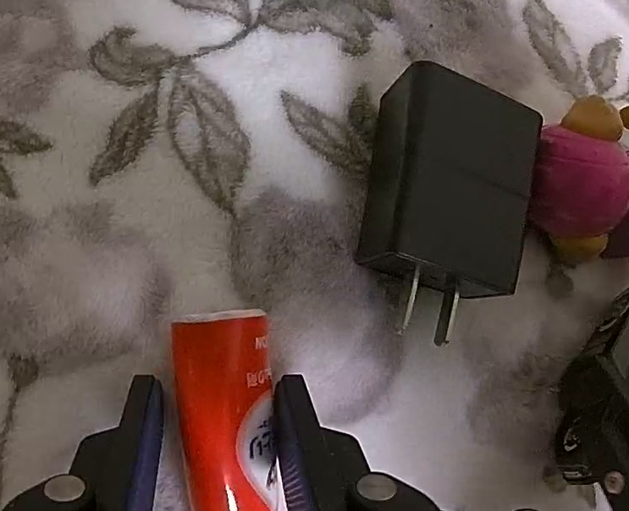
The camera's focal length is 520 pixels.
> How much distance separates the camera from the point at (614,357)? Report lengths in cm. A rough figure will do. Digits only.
14
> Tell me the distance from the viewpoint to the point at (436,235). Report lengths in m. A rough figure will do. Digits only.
0.12
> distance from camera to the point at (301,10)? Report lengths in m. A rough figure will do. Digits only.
0.15
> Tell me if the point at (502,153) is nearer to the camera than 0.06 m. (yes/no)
no
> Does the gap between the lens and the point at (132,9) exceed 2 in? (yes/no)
yes
